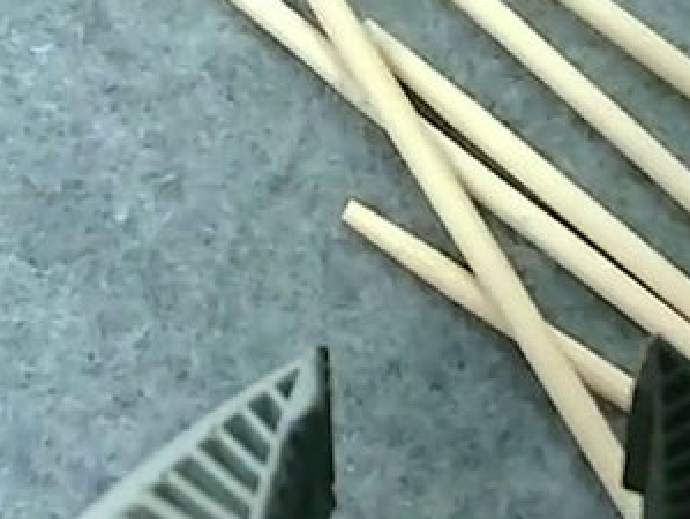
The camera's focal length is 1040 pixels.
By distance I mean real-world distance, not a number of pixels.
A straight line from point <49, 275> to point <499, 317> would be 7 cm long.
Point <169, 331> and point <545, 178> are 7 cm apart.
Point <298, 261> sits 17 cm from the camera.
